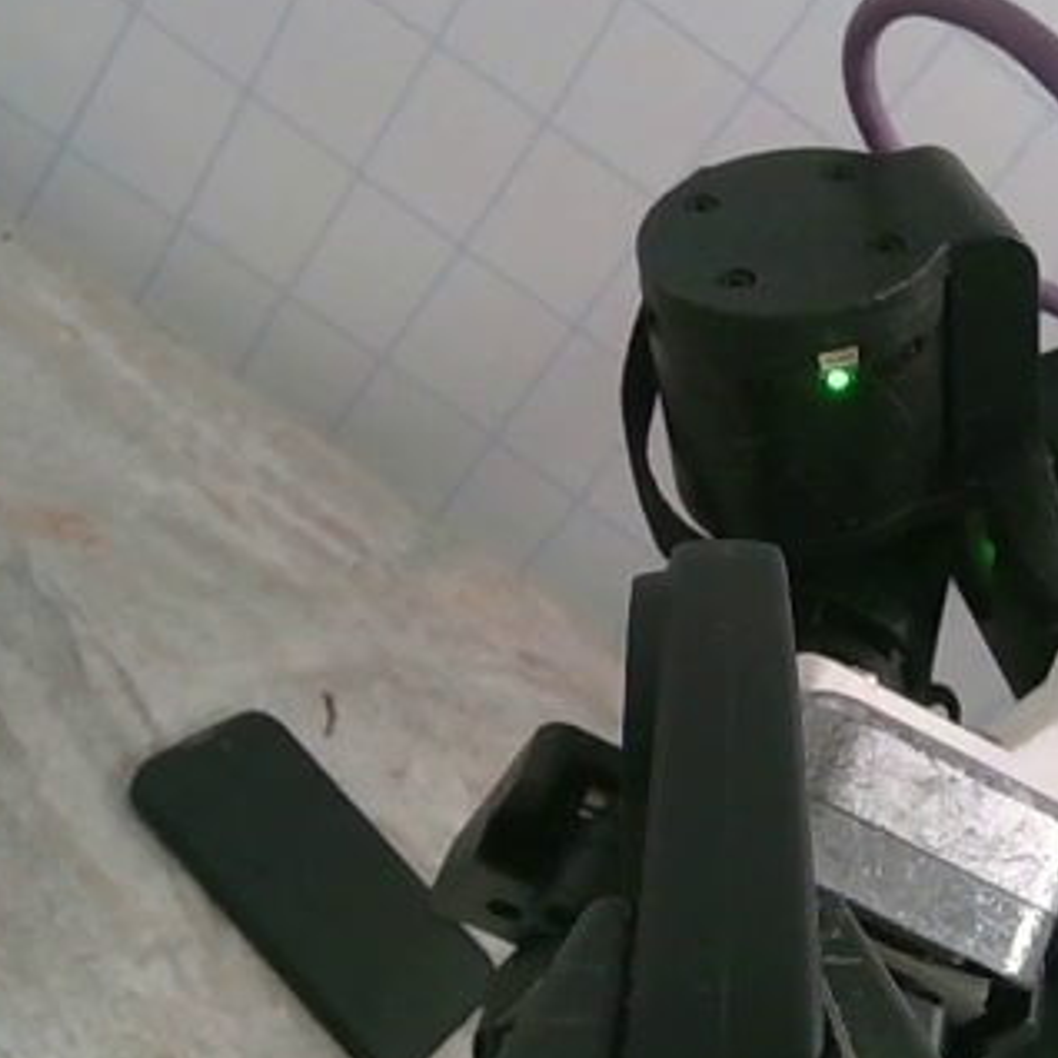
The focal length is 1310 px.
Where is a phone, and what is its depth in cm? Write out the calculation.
Location: (294, 863)
Endpoints: (186, 739), (444, 1036)
Size in the image = sqrt((444 - 186)^2 + (1036 - 739)^2) = 393 px
True size: about 14.6 cm
Depth = focal length * true size / size in the image = 1310 * 14.6 / 393 = 48.7 cm
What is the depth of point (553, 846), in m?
0.221
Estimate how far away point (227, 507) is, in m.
0.624
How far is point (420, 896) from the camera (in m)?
0.509
